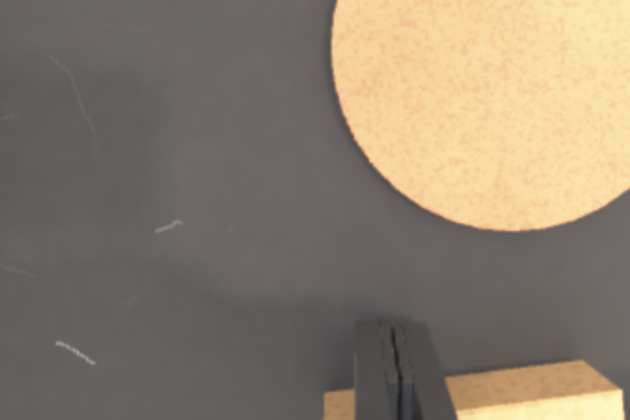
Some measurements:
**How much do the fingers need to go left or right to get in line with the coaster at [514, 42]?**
31 mm to the right.

